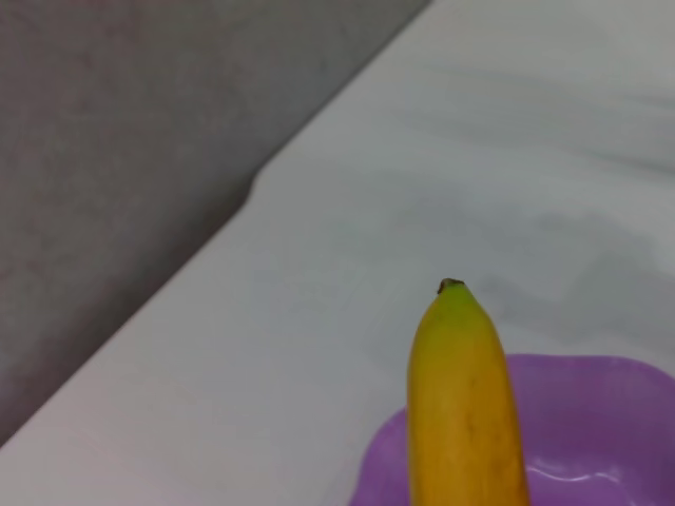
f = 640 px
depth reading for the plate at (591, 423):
364 millimetres.
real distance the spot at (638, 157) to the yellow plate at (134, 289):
No yellow plate visible.
